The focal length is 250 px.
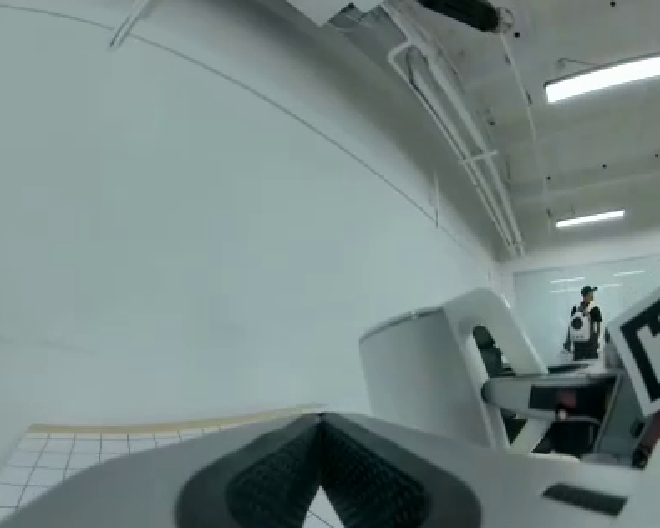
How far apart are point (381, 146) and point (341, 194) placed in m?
0.707

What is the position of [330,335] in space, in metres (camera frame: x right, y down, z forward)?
(0.001, 0.312, 1.075)

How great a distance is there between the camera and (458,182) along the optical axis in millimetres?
3104

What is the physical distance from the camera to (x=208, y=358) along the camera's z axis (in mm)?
694

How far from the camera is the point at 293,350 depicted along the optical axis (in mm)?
927

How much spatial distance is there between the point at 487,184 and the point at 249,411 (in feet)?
9.631

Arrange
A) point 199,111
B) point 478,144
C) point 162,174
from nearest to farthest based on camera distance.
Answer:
1. point 162,174
2. point 199,111
3. point 478,144

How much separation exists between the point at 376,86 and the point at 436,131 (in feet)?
4.320

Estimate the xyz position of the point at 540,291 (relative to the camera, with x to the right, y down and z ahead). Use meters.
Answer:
(3.988, 0.425, 4.016)

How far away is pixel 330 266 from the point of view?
1144mm

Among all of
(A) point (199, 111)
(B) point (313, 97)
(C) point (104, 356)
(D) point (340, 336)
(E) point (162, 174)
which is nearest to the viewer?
(C) point (104, 356)

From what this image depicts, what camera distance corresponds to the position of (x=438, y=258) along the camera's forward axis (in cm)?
212.8

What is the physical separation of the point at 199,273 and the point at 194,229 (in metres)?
0.141

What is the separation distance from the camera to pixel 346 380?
3.628 ft

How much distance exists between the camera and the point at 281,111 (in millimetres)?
1094

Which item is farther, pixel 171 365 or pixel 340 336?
pixel 340 336

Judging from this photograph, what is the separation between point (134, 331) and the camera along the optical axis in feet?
1.845

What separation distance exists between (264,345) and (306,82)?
137.5cm

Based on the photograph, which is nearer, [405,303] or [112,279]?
[112,279]

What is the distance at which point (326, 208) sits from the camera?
1194 millimetres

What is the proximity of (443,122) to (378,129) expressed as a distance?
0.539 m

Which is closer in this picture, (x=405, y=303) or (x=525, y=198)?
(x=405, y=303)

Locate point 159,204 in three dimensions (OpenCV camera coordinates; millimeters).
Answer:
(-512, -191, 671)
